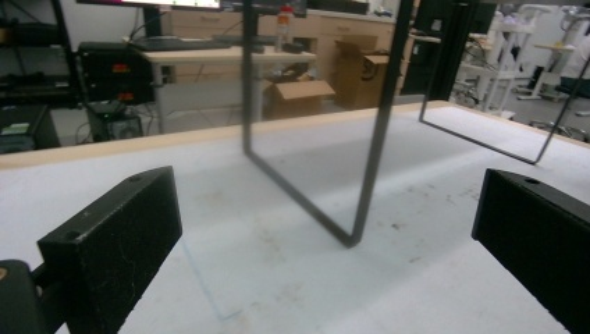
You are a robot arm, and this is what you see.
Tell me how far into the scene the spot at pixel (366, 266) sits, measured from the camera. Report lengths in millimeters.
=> around 227 millimeters
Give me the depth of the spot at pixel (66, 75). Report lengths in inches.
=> around 93.6 inches
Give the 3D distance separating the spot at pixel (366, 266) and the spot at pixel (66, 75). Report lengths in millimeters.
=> around 2964 millimeters
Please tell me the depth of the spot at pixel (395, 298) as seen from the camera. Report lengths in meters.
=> around 0.203 meters
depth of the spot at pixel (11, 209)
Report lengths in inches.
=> around 9.8 inches
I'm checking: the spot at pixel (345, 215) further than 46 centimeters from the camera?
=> no
